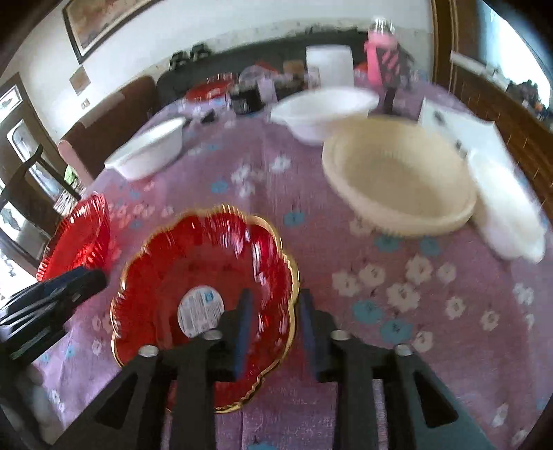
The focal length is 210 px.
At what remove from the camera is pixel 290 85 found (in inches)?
10.87

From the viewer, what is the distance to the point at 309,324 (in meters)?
0.088

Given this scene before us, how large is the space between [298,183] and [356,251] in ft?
0.311

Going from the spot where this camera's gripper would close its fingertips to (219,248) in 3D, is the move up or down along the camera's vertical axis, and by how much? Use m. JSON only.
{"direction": "up", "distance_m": 0.028}

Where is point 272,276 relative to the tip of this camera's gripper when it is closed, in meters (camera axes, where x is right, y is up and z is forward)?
(-0.002, 0.012, 0.010)

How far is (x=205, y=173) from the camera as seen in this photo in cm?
25.8

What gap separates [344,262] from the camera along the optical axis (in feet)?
0.521

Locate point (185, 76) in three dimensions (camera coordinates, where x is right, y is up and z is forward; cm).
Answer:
(-63.2, 116.6, 109.8)

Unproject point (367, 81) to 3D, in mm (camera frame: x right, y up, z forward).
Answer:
(233, 390, 380)

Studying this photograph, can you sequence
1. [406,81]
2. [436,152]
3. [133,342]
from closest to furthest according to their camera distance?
[133,342]
[436,152]
[406,81]

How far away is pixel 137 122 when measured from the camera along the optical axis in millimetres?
1189

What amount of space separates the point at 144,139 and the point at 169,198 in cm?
18.4

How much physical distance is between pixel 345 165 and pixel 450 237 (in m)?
0.123

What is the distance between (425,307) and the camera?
123 mm

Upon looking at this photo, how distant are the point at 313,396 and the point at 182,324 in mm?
113

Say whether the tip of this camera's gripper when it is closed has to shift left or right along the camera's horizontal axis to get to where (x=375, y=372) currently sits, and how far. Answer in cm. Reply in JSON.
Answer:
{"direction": "right", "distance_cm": 3.8}

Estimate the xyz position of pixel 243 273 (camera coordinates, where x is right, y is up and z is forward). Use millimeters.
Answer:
(-23, -27, 163)

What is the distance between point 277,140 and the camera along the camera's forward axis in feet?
0.877

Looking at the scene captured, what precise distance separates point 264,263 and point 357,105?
0.236m

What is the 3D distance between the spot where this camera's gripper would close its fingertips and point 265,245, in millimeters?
39

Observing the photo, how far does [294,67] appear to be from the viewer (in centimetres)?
25.7

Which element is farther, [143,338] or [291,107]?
[291,107]

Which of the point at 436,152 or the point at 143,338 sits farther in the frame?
the point at 436,152

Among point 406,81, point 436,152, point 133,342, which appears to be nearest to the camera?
point 133,342

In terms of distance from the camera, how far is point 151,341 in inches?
5.57

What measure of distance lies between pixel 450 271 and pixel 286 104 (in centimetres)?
27.4

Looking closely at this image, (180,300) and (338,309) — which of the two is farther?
(180,300)
